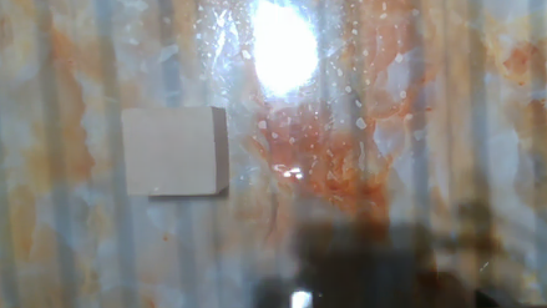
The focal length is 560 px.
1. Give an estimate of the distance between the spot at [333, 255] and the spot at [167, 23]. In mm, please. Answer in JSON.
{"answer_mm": 213}
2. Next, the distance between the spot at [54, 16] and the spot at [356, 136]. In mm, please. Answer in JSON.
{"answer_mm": 239}
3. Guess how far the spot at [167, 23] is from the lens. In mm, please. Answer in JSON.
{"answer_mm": 421}
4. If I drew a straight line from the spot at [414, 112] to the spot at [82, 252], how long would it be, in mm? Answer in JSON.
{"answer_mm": 271}
